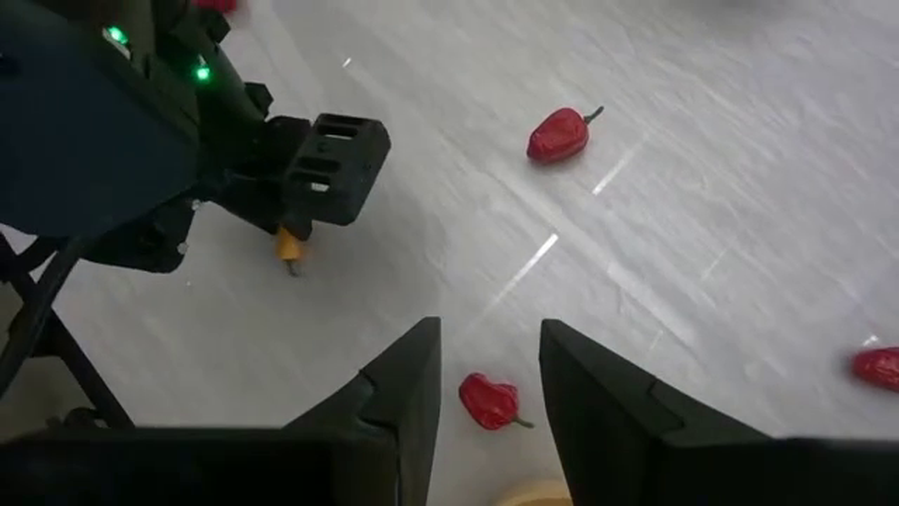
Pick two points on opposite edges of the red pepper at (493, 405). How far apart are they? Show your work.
Real span ≈ 3.3 cm
Endpoints: (479, 373), (503, 426)
Span in pixels = √((503 - 479)² + (426 - 373)²) = 58 px
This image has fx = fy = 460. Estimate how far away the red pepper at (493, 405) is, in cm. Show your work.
Depth = focal length × real span / span in pixels = 460 × 3.3 / 58 = 26.2 cm
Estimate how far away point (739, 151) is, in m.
0.279
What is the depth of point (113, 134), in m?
0.123
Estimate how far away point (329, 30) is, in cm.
35.1
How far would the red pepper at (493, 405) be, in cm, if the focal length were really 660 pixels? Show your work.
Depth = focal length × real span / span in pixels = 660 × 3.3 / 58 = 37.6 cm
